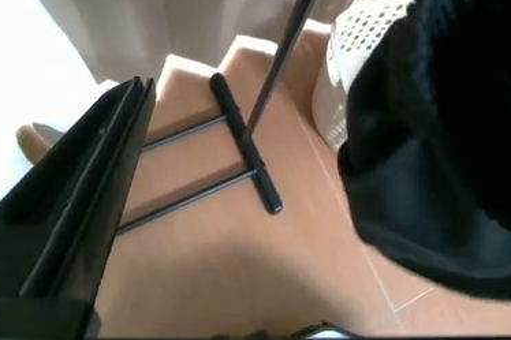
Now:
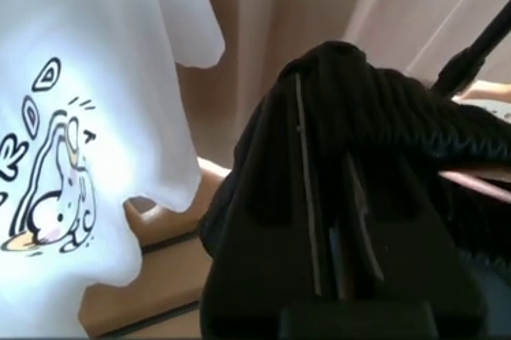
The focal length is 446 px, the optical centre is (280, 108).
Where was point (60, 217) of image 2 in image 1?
out of view
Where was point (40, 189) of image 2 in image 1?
out of view
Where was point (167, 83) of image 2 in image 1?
out of view
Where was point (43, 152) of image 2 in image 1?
out of view
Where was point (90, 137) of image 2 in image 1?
out of view
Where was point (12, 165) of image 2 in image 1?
out of view
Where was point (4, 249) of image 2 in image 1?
out of view
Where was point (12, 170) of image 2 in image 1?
out of view
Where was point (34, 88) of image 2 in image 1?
out of view
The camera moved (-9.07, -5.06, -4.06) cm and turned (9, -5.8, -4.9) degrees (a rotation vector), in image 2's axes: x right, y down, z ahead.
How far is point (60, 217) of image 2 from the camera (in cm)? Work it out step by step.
Match in image 1: out of view, so can't triangulate
Estimated depth ~ 42.9 cm
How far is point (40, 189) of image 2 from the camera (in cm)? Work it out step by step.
Match in image 1: out of view, so can't triangulate
Estimated depth ~ 37.6 cm
